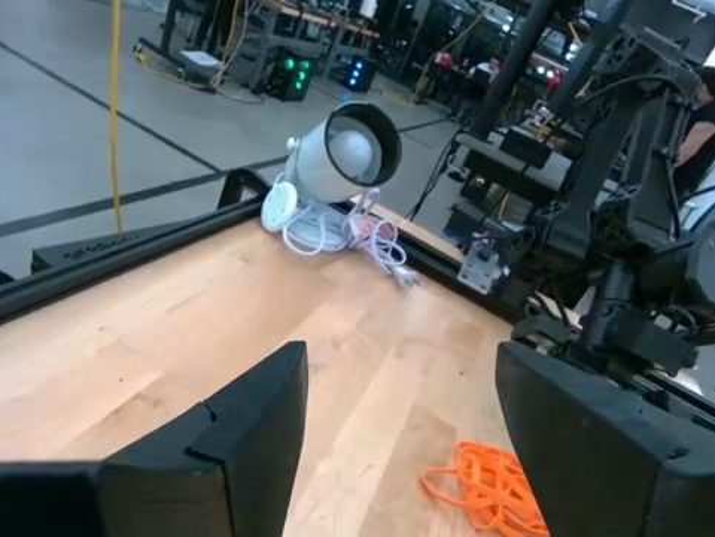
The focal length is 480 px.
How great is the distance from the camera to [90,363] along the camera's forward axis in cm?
36.0

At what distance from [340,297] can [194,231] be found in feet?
0.606

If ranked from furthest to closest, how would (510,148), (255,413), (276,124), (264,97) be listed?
(264,97) > (276,124) > (510,148) > (255,413)

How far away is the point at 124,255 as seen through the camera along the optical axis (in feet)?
1.515

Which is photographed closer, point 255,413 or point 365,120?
point 255,413

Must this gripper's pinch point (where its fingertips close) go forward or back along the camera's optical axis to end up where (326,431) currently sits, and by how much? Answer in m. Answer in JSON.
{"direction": "forward", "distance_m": 0.287}

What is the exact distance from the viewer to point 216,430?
0.065 metres

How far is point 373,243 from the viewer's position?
0.678 meters

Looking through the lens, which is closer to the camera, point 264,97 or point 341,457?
point 341,457

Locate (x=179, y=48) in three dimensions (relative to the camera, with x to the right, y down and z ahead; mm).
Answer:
(-1666, -2056, 4516)

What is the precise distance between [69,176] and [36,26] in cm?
255.4

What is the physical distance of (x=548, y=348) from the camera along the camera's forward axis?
45.1 centimetres

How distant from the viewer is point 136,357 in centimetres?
38.3

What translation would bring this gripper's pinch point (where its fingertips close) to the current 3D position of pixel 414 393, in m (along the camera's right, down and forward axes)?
(0.047, 0.106, 0.376)

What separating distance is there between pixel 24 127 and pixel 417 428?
9.254ft

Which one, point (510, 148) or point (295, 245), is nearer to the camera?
point (295, 245)

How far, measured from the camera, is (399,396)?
0.473 m

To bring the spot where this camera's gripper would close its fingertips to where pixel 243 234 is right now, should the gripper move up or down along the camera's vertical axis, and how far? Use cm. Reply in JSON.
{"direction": "up", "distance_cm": 6.2}

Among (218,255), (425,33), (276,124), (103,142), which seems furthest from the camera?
(425,33)

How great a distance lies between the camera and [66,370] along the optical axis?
0.347 metres

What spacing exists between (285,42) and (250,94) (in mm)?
743

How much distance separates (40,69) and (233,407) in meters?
3.964

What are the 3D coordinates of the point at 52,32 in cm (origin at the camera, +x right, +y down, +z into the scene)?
(-246.0, -190.6, 388.7)

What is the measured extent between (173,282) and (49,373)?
15.6 cm

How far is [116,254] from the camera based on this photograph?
458 mm

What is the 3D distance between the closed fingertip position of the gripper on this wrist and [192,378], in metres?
0.321

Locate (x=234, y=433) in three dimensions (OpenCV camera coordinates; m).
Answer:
(-0.016, 0.022, 0.064)
